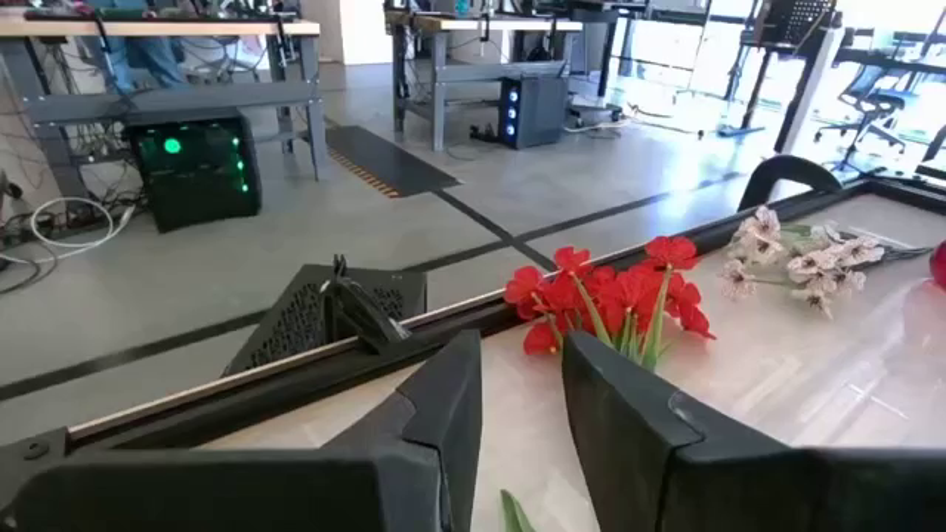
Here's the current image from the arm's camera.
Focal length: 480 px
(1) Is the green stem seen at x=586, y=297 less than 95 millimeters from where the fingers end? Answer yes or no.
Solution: No
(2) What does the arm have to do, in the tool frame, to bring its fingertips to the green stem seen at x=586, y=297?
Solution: Right: 60 millimeters, down: 68 millimeters and forward: 192 millimeters
